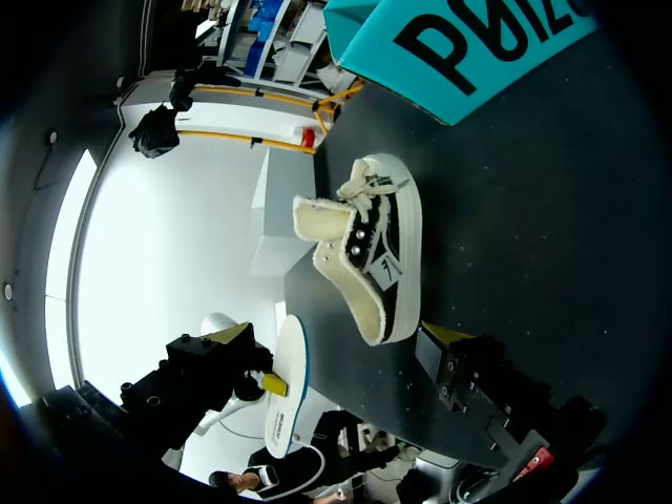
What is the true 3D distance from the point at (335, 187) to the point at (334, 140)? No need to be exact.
Looks like 135 millimeters.

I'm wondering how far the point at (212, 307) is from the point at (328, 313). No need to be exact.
Around 1362 millimeters.

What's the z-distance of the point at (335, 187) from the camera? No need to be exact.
488 millimeters.

